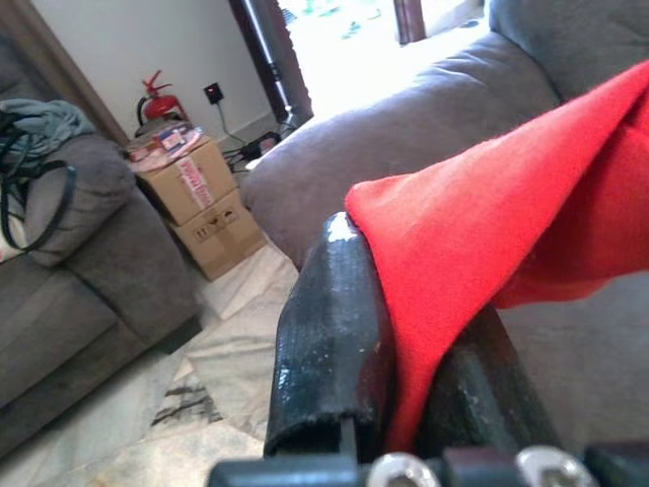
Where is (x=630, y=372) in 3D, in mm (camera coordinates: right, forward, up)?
(268, 358, -118)

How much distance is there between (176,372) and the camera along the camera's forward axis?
110.4 cm

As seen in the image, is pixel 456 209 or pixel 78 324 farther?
pixel 78 324

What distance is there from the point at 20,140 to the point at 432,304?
4.277ft

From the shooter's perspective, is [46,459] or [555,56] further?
[46,459]

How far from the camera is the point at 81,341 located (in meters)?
0.963

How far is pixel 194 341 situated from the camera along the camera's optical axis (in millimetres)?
1175

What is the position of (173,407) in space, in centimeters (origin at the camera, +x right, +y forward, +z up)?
(-37.8, 102.1, -42.2)

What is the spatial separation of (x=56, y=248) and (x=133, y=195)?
19.1 cm

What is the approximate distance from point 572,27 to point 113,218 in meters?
0.952

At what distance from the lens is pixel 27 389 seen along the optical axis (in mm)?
943

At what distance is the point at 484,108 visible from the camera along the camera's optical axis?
25.03 inches

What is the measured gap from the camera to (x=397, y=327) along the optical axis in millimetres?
59

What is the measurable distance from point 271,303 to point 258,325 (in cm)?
7.7

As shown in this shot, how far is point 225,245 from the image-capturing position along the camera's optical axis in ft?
4.324

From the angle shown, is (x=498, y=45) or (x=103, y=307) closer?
(x=498, y=45)

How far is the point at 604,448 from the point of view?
2.30 inches
